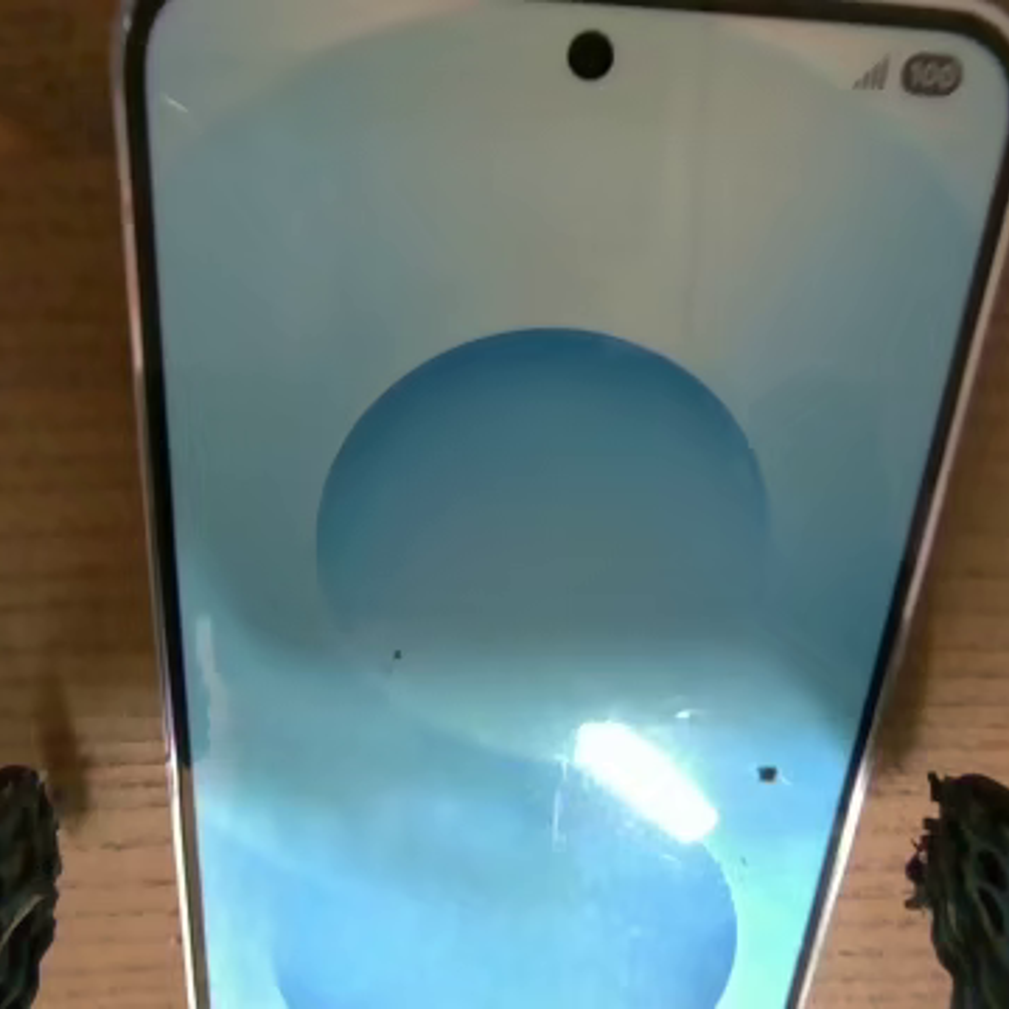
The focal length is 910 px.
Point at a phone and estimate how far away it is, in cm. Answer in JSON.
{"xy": [570, 248], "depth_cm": 7.3}
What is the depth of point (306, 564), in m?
0.082
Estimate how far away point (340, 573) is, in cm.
8.2
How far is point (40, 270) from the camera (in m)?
0.079
